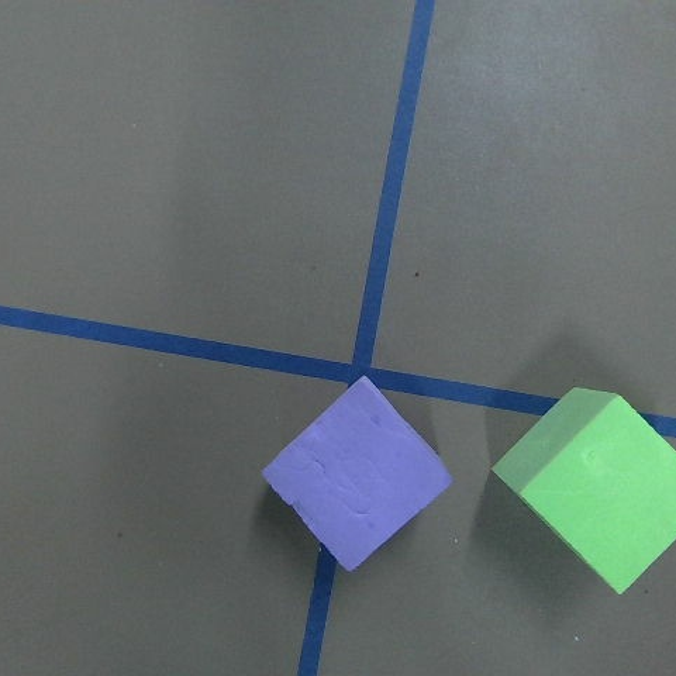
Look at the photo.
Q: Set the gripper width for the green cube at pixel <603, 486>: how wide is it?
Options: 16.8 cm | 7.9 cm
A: 7.9 cm
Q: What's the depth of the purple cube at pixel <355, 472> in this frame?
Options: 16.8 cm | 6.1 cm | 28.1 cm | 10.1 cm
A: 28.1 cm
